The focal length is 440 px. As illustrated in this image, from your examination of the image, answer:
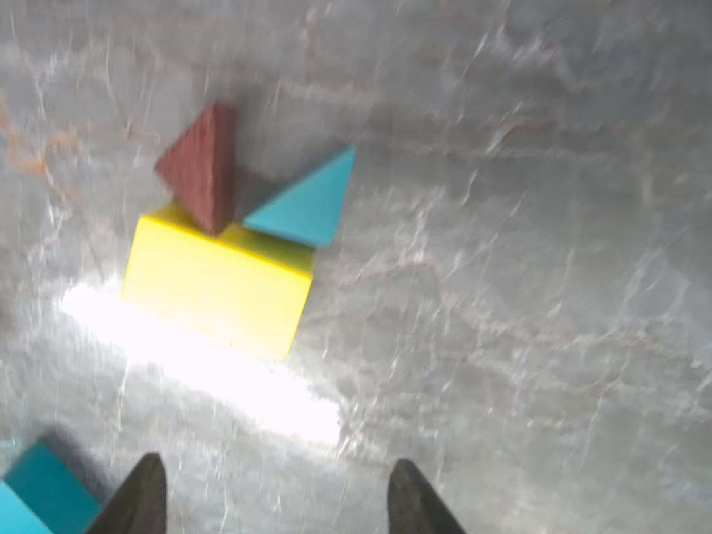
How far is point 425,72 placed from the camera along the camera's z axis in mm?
158

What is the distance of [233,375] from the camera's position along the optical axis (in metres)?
0.182

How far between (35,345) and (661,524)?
26.5cm

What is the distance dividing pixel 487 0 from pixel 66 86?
0.153m

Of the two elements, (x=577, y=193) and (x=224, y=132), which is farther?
(x=577, y=193)

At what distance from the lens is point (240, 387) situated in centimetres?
18.3

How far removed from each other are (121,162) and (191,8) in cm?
5.9

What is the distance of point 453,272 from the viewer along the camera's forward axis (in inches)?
6.99

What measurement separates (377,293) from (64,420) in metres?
0.147

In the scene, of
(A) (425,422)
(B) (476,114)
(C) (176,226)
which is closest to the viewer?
(C) (176,226)

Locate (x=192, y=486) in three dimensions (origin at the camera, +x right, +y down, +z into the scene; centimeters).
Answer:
(-7.4, 9.0, 19.4)

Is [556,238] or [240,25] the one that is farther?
[556,238]

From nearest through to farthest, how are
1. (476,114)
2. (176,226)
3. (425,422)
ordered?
(176,226), (476,114), (425,422)

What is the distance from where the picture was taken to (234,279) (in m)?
0.141

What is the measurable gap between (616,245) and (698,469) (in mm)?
91

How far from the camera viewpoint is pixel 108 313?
171 millimetres

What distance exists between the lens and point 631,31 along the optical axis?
16.1 cm

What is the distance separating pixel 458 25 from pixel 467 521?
0.182m

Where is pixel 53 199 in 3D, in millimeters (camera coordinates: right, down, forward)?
(-121, -25, 157)

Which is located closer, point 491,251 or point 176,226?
point 176,226

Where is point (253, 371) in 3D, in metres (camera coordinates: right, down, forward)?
(-0.043, 0.040, 0.182)

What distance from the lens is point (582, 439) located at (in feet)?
0.654

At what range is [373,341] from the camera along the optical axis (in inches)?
7.18
